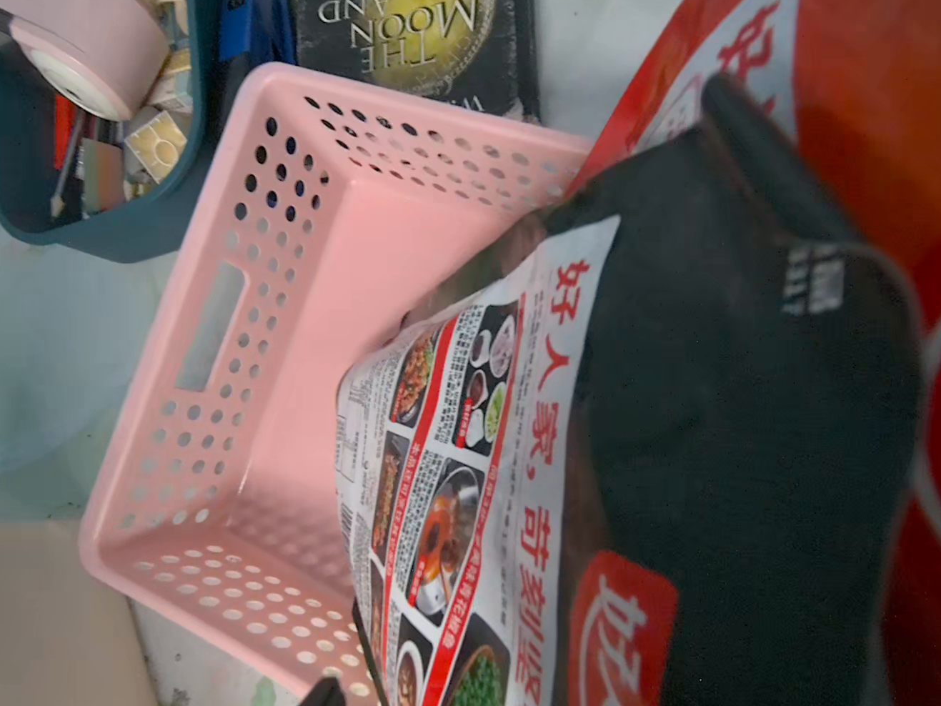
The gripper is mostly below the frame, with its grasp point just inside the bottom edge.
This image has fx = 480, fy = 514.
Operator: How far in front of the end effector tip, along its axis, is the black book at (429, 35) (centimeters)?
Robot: 29.7
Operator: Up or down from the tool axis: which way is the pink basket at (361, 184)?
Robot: up
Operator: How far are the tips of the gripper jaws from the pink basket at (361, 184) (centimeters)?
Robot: 29.9
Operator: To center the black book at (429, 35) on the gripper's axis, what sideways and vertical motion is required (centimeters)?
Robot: left by 3.8 and up by 15.2
